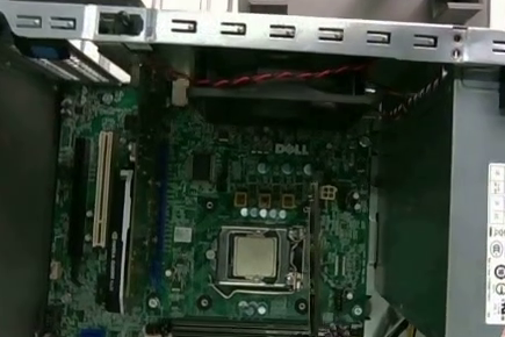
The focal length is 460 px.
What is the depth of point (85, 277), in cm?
35.1
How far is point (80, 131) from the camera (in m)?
0.36
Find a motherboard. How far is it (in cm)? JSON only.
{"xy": [199, 230], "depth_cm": 35.8}
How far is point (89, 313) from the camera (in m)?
0.35
